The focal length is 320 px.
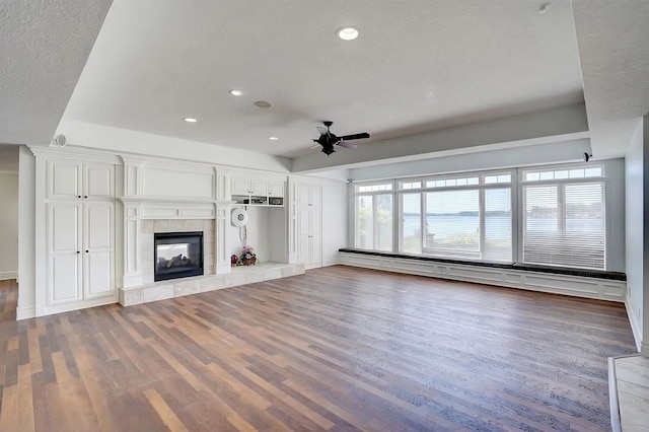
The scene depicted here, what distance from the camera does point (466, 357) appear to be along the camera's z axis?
3232 millimetres

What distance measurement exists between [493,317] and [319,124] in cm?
374

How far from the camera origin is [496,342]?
362 centimetres

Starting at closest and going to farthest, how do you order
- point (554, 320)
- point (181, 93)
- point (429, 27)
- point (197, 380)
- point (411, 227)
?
point (429, 27)
point (197, 380)
point (181, 93)
point (554, 320)
point (411, 227)

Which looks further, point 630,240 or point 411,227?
point 411,227

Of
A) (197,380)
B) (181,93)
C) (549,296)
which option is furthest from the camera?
(549,296)

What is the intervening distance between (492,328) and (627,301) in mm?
2580

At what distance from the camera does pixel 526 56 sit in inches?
108

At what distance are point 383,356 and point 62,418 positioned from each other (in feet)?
8.75

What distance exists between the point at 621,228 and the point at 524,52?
15.2 feet

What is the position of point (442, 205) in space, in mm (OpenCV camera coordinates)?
(2853, -257, 7684)

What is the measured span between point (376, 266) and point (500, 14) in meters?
6.90

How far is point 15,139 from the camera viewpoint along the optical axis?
13.3ft

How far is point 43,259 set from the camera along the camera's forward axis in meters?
4.59

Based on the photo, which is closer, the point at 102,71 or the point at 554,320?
the point at 102,71

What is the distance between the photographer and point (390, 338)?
3.74m

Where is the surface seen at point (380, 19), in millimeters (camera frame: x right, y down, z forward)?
(398, -1387, 2250)

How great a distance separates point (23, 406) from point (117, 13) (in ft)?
9.69

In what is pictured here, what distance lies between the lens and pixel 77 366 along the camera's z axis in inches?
120

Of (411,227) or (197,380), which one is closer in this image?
(197,380)

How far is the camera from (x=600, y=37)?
66.1 inches

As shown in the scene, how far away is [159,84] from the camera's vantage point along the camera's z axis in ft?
10.9

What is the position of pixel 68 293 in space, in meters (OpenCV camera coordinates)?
(-3.87, 1.17, 4.81)
